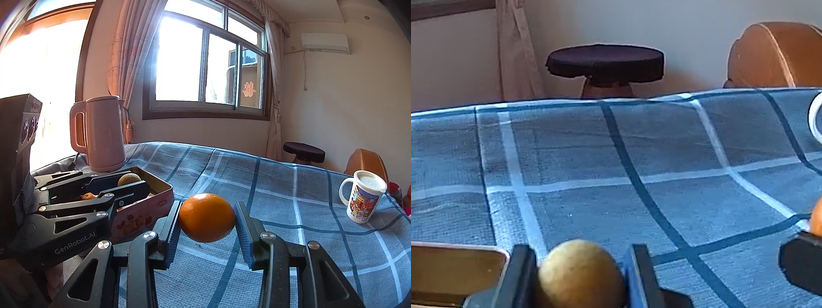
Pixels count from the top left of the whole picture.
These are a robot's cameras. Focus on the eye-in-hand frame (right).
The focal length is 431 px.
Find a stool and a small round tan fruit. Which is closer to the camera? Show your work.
Stool: at (604, 63), depth ~ 203.3 cm
Small round tan fruit: at (580, 289), depth ~ 10.2 cm
Depths: 10.2 < 203.3
Closer: small round tan fruit
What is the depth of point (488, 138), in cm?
39.9
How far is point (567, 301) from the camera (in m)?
0.101
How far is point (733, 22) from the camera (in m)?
2.314
